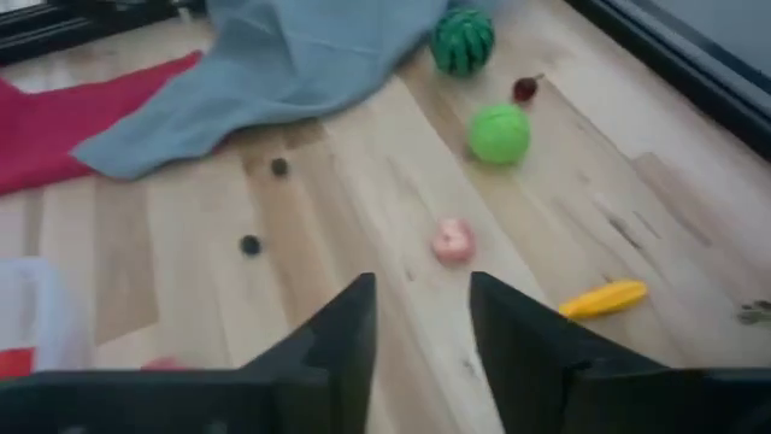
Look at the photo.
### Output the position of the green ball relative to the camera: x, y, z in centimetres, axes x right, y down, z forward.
(9.0, -6.9, 31.0)

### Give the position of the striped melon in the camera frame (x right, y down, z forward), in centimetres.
(6.8, -16.0, 35.0)

